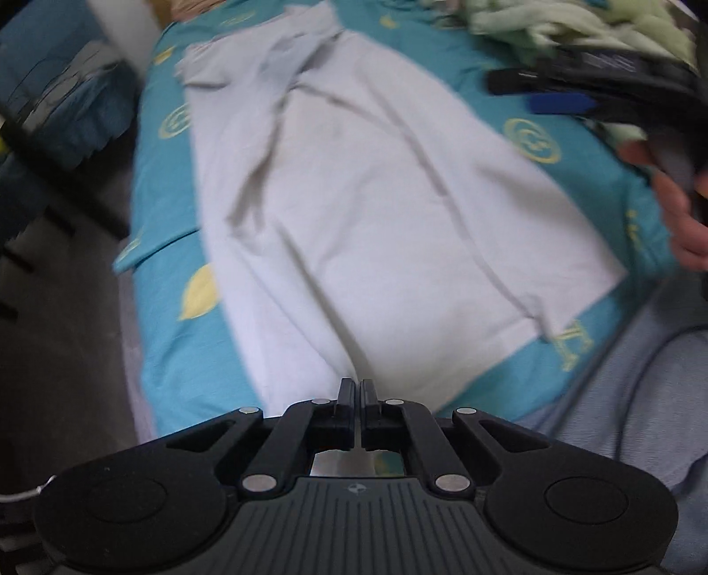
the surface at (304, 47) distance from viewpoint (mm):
326
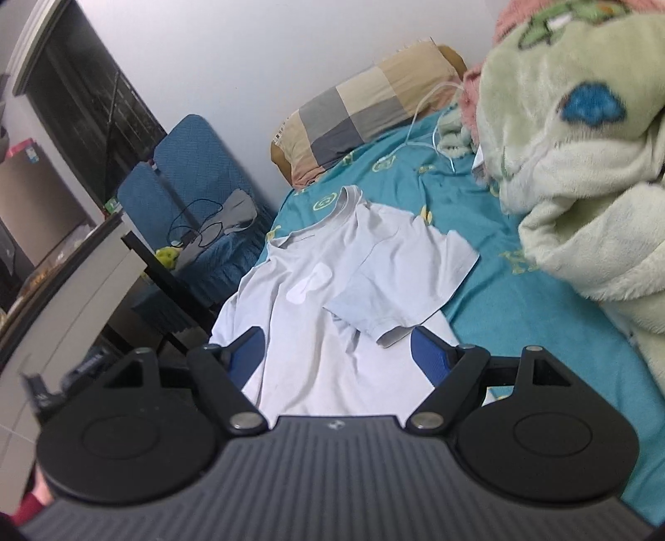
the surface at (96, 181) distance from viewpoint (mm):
1523
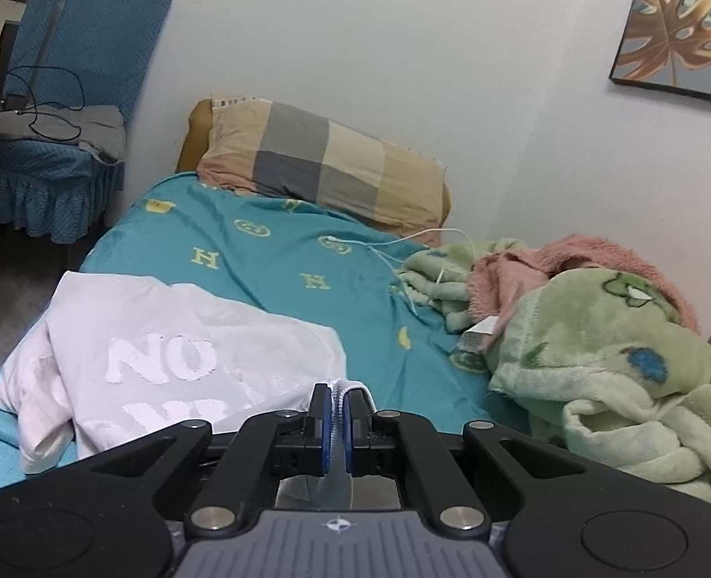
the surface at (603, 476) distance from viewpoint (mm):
65
